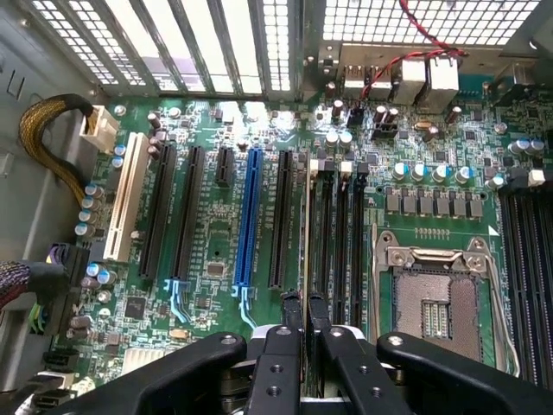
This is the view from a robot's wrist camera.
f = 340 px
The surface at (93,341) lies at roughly 8.2 inches from the camera.
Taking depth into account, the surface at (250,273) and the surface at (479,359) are 5.5 inches apart.
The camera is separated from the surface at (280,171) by 8.7 inches.
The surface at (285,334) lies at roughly 4.4 inches from the camera.
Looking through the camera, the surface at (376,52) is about 8.6 inches away.
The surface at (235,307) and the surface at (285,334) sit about 4.0 inches from each other.
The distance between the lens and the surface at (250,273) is 8.3 inches.
